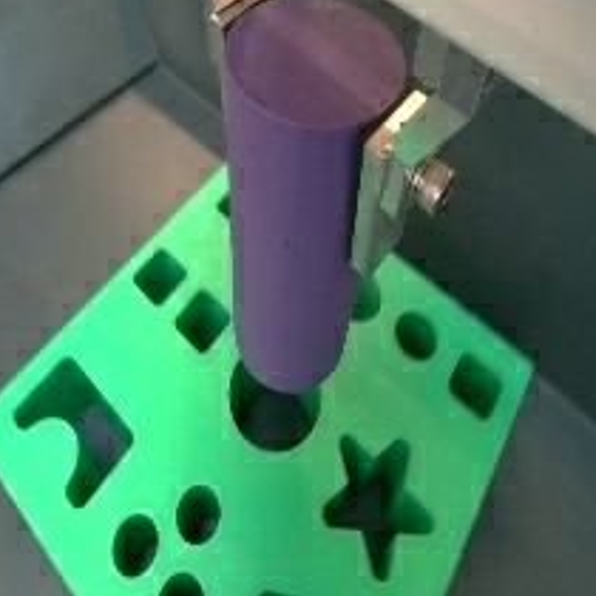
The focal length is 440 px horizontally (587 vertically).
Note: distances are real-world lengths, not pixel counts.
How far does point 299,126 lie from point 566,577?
0.28 m

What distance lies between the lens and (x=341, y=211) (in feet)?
0.42

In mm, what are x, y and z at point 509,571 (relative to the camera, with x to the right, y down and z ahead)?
(126, 122, 270)

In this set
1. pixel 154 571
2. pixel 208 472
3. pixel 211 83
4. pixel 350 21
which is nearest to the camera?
pixel 350 21

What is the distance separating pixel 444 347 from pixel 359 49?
183 mm

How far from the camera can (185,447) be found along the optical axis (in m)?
0.24

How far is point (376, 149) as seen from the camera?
108 mm

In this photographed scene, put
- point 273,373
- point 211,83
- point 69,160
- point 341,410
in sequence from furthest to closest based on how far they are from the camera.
1. point 211,83
2. point 69,160
3. point 341,410
4. point 273,373

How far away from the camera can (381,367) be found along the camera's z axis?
0.874ft

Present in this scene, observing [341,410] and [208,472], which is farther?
[341,410]

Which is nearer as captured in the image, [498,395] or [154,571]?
[154,571]

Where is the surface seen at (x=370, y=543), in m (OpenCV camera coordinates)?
(0.043, 0.109, 0.266)

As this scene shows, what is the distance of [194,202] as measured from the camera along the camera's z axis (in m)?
0.31

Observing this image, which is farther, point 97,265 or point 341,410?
point 97,265

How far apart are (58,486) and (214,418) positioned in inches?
3.26

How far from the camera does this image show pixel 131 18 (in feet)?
1.47

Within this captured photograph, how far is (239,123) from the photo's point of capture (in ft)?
0.39

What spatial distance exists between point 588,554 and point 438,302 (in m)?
0.14

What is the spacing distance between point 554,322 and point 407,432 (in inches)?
5.28

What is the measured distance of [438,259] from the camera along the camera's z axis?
34.6 centimetres

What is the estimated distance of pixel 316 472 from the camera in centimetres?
23.6

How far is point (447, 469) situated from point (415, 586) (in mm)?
49

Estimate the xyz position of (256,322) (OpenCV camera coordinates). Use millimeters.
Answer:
(-15, 6, 160)
